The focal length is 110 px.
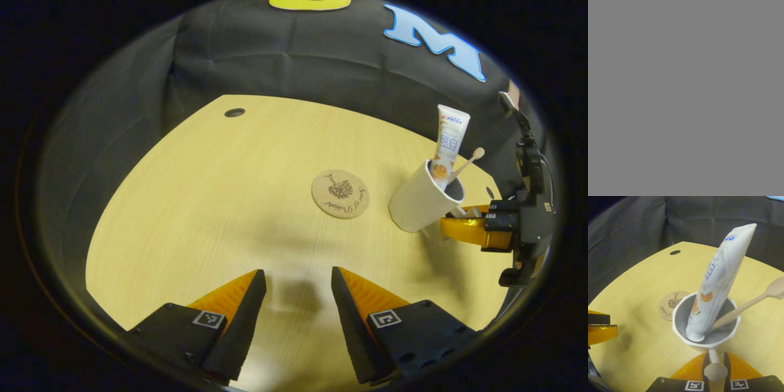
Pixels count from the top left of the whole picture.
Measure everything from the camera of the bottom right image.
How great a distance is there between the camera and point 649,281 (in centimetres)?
39.2

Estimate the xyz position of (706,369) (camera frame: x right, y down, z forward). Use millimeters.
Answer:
(14, 81, 79)

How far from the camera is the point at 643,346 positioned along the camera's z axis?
21.8cm

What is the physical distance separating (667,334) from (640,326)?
91mm

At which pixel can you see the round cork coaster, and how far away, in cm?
(672, 304), 27.7 cm

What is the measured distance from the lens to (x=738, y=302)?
0.235 meters

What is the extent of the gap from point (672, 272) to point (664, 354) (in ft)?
1.011

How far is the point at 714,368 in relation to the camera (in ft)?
0.252

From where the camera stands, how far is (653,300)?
0.316m

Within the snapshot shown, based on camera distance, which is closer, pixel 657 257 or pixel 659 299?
pixel 659 299

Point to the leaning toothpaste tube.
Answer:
(720, 282)

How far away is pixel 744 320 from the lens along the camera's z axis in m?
0.198

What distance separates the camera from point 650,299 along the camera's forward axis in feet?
1.062

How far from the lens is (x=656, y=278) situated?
1.288ft

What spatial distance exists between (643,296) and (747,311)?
1.026ft

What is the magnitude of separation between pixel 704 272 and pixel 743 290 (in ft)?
0.481

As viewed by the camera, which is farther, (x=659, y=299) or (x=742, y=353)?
(x=659, y=299)

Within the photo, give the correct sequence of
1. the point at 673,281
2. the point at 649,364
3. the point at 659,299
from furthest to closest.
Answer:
1. the point at 673,281
2. the point at 659,299
3. the point at 649,364

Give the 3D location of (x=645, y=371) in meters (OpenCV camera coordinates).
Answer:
(-0.111, 0.186, 0.172)
